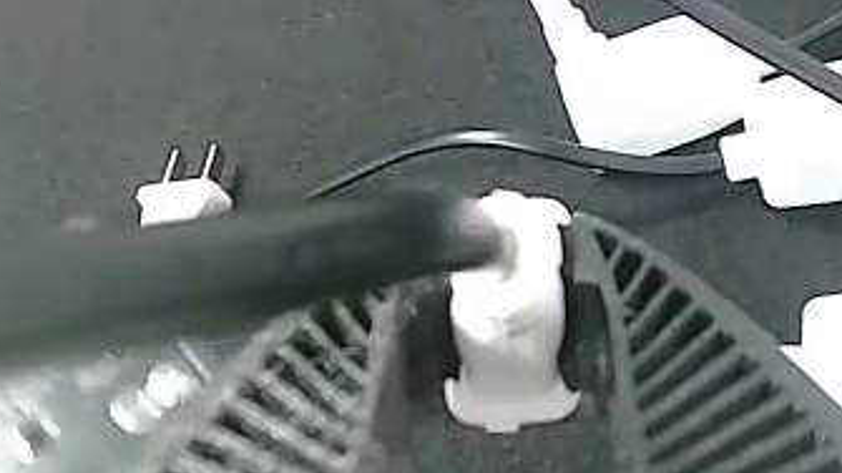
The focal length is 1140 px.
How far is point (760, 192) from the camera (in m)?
0.278
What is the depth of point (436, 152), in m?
0.314
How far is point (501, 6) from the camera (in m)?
0.346
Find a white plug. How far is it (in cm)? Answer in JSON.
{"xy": [503, 315], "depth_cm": 11.7}
